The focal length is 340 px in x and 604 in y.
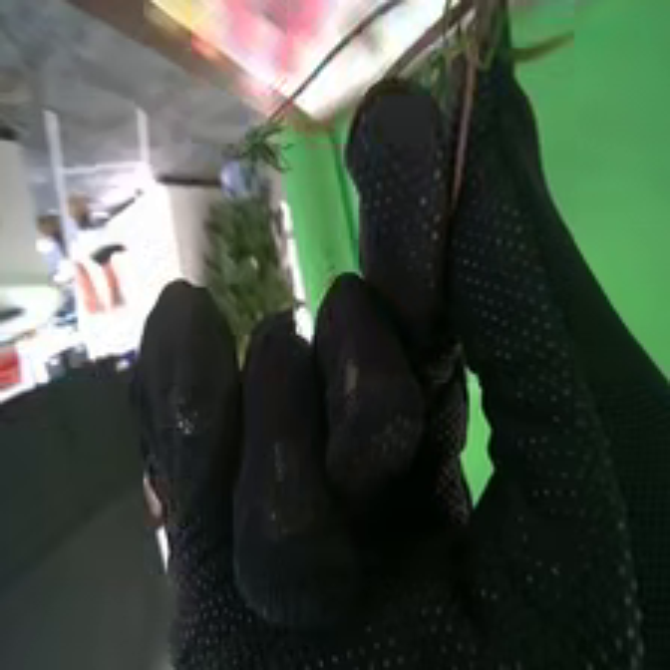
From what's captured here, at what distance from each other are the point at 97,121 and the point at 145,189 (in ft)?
2.825

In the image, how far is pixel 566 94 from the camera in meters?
1.024

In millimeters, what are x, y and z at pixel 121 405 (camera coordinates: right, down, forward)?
(-447, 84, 691)

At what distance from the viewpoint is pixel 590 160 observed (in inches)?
40.05

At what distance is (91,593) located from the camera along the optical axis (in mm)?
593

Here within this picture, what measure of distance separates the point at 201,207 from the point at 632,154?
302.4 cm

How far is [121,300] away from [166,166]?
66.6 cm

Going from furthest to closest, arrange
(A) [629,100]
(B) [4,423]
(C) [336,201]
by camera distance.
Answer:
(C) [336,201]
(A) [629,100]
(B) [4,423]

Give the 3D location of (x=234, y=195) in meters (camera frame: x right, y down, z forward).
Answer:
(-0.932, -0.694, 3.044)

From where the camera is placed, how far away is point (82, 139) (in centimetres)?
192.2

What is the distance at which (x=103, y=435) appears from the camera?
2.145ft

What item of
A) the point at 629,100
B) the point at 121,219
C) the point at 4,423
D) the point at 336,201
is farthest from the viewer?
the point at 121,219

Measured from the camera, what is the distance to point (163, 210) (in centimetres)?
280.2

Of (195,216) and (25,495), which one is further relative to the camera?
(195,216)

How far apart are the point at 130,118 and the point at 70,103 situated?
0.312 m

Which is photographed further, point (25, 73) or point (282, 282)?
point (282, 282)

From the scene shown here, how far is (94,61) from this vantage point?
60.86 inches

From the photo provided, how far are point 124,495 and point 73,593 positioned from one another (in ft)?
0.402

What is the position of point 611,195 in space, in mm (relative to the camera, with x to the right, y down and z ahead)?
(821, -231, 1005)

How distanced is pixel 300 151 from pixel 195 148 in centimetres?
152.7

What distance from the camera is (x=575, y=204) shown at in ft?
3.443

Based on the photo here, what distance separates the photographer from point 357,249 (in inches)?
53.57

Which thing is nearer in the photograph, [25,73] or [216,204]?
[25,73]
